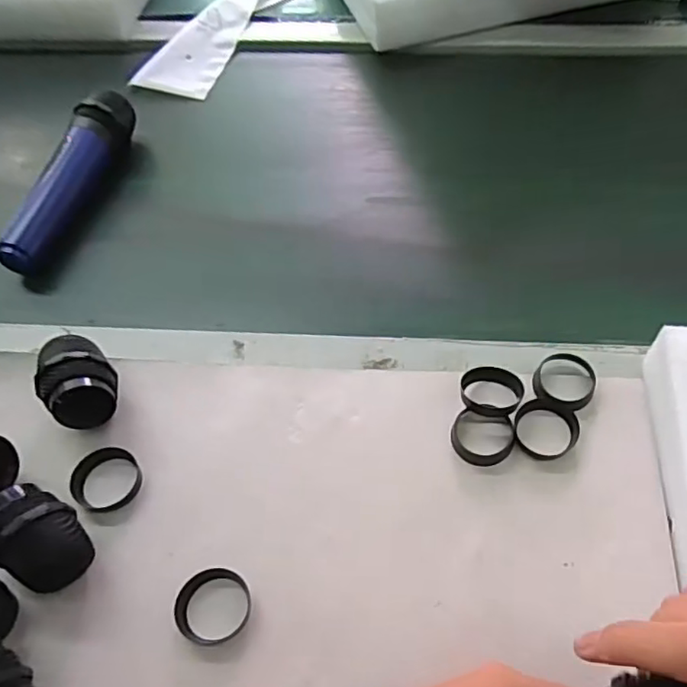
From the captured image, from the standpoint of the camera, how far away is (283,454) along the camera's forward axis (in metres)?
0.402

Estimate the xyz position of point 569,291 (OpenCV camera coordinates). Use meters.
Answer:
(0.241, -0.050, 0.617)

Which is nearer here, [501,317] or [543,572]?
[543,572]

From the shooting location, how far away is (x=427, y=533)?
0.356 m

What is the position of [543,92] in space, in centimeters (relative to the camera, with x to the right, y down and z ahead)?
(22.5, -26.6, 68.6)

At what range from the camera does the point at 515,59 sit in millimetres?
715

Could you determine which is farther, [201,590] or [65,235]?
[65,235]

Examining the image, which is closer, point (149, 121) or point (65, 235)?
point (65, 235)

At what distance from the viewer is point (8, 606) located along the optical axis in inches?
13.72

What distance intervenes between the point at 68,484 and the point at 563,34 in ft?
2.255

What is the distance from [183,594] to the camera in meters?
0.344

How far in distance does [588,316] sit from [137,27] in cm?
61.0

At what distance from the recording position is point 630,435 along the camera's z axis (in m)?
0.375

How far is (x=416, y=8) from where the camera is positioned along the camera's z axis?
0.675 metres

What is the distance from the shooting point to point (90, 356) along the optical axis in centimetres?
41.9

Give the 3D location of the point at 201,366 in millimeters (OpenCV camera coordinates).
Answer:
(-103, 22, 457)

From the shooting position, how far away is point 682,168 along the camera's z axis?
0.598m

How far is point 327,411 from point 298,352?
0.196ft

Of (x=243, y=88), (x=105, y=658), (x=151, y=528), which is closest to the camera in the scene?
(x=105, y=658)

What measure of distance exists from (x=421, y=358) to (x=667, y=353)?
169 millimetres

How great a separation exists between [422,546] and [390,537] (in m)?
0.021

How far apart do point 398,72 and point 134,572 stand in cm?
58.9

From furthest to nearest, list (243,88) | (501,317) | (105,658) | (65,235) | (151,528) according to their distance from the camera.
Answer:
1. (243,88)
2. (501,317)
3. (65,235)
4. (151,528)
5. (105,658)
